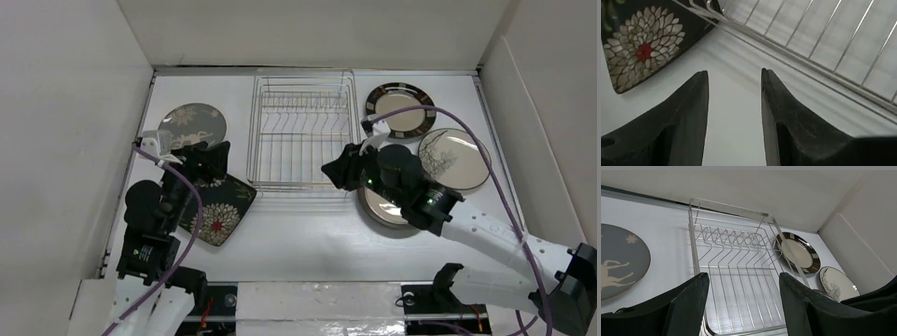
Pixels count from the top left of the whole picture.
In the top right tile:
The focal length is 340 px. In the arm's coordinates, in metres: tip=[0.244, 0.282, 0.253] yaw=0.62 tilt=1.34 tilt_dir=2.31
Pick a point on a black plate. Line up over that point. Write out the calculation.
Black plate: at (645, 36)
Where the gripper would land: (847, 138)
Gap right in the picture ≈ -0.263 m
Gap up in the picture ≈ 0.160 m
Picture right, in the arm's axes = (cos(yaw), sin(yaw)) = (cos(0.62), sin(0.62)) = (0.814, 0.581)
Picture up, in the arm's axes = (-sin(yaw), cos(yaw)) = (-0.581, 0.814)
Move = gap right * picture right + gap up * picture up = -0.263 * (0.814, 0.581) + 0.160 * (-0.581, 0.814) = (-0.307, -0.023) m
New position = tip + move = (0.244, 0.282) + (-0.307, -0.023) = (-0.063, 0.259) m
Length of the move = sqrt((-0.307)^2 + (-0.023)^2) = 0.308 m
Lined up to begin with (within 0.02 m)? 0.308 >= 0.02, so no
